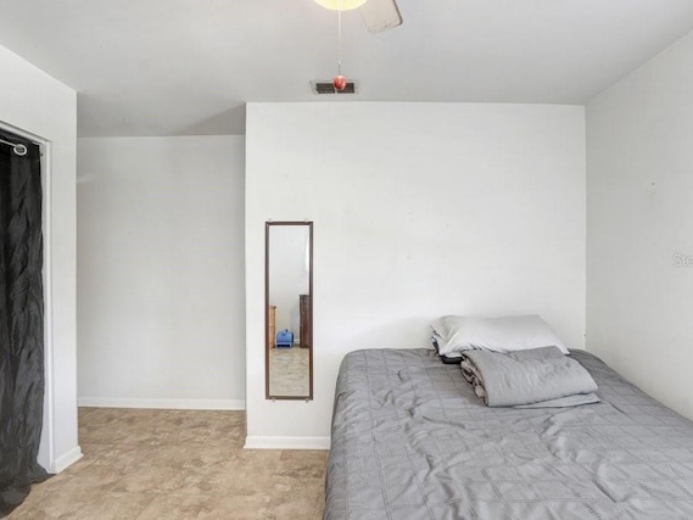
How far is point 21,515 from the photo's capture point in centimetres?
218

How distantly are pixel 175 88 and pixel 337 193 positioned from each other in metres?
1.27

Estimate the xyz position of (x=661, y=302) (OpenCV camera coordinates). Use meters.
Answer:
(1.68, 0.23, 2.08)

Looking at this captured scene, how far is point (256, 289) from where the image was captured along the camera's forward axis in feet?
9.58

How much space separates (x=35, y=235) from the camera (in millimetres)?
2449

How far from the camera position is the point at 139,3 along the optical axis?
1.77 meters

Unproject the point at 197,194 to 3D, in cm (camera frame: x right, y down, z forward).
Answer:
(-139, -62, 377)

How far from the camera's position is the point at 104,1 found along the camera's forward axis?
5.80ft

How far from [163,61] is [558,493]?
272cm

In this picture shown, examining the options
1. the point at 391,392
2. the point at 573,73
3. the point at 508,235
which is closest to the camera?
the point at 391,392

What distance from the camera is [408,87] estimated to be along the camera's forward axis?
260 cm

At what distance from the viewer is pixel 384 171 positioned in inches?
114

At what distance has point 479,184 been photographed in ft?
9.40

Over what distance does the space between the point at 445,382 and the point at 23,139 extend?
9.27 ft

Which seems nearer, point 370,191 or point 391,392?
point 391,392

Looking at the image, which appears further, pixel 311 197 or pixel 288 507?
pixel 311 197

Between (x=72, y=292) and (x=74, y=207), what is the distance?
1.91 feet

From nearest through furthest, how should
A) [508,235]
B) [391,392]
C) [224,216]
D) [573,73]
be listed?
[391,392] → [573,73] → [508,235] → [224,216]

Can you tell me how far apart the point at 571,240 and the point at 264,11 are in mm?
2441

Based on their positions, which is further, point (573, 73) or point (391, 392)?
point (573, 73)

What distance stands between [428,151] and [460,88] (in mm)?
466

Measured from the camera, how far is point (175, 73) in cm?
245

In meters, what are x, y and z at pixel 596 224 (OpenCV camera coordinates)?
(1.71, -0.24, 2.68)
